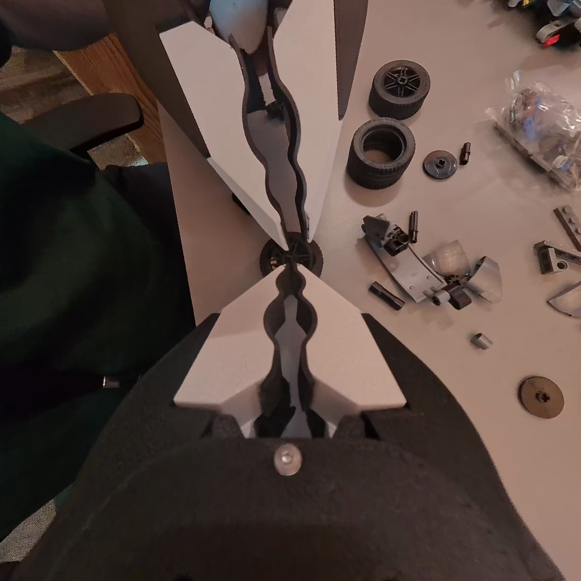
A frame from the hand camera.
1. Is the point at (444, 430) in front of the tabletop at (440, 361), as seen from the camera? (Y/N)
Y.
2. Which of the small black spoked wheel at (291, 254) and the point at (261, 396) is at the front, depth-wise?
The point at (261, 396).
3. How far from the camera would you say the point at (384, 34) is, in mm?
214 millimetres.
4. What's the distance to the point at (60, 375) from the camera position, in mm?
175 millimetres.
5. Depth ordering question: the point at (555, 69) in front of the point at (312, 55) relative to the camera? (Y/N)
N.
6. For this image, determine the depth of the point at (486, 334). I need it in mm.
159 millimetres.
